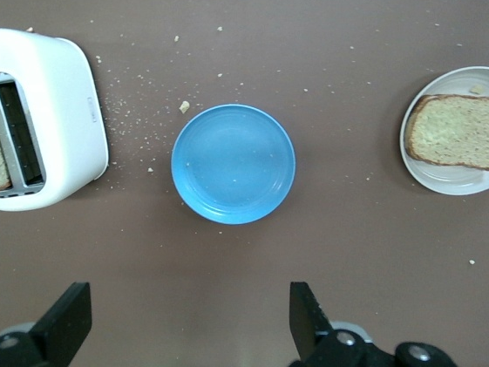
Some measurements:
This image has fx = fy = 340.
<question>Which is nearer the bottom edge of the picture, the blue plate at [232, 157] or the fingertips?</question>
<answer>the fingertips</answer>
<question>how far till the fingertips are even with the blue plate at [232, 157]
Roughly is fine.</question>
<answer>about 16 in</answer>
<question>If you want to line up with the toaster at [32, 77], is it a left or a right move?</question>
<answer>left</answer>
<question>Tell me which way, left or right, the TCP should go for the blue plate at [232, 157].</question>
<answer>right</answer>
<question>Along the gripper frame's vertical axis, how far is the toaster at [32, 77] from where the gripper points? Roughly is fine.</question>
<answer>6 in up</answer>
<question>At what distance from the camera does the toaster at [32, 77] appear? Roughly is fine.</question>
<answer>about 15 in</answer>
